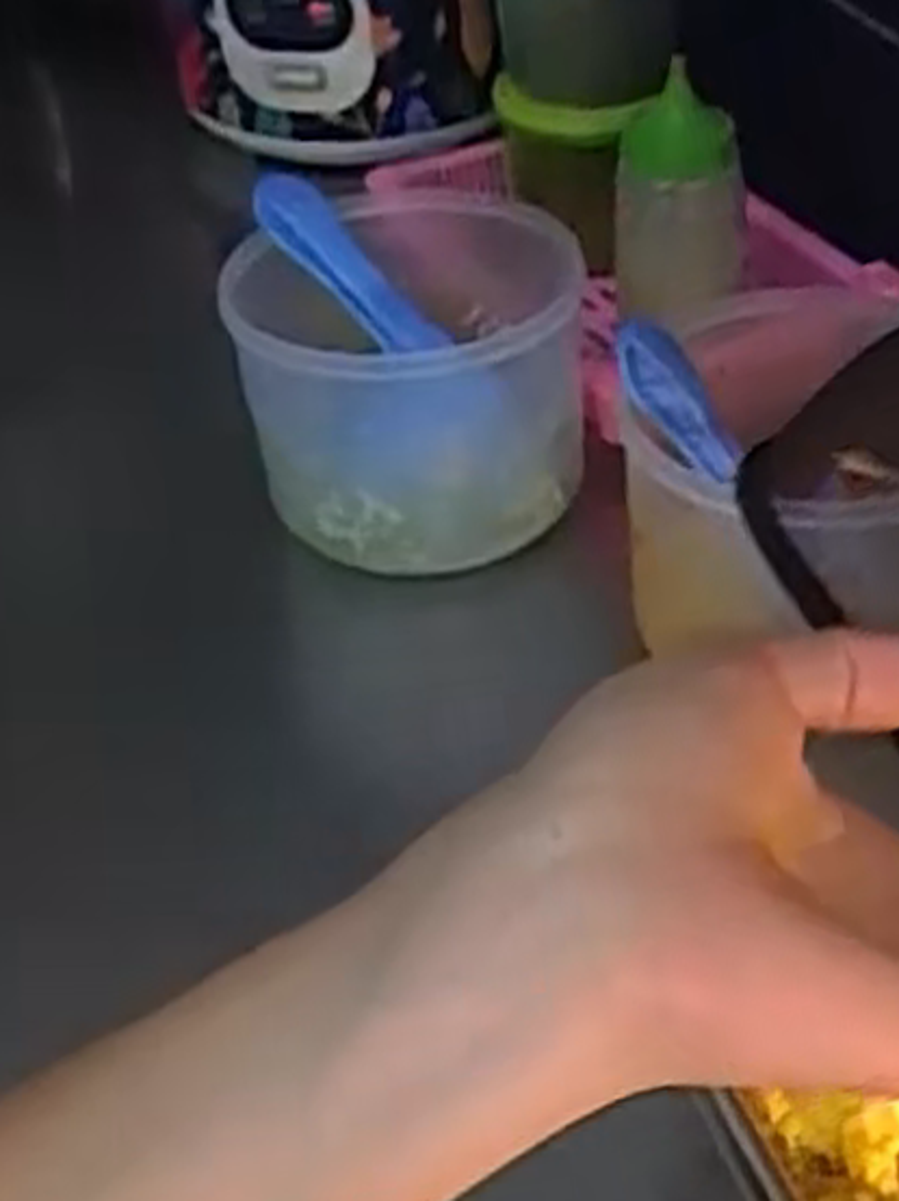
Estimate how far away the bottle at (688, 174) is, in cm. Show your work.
Endpoints: (681, 57), (679, 328)
True size: about 14.3 cm
Size in the image = sqrt((681 - 679)^2 + (328 - 57)^2) = 271 px
Focal length: about 1660 px
Depth = focal length * true size / size in the image = 1660 * 14.3 / 271 = 87.6 cm
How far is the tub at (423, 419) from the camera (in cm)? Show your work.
Endpoints: (401, 193), (401, 576)
True size: about 18.7 cm
Size in the image = 576 - 193 = 383 px
Depth = focal length * true size / size in the image = 1660 * 18.7 / 383 = 81.0 cm
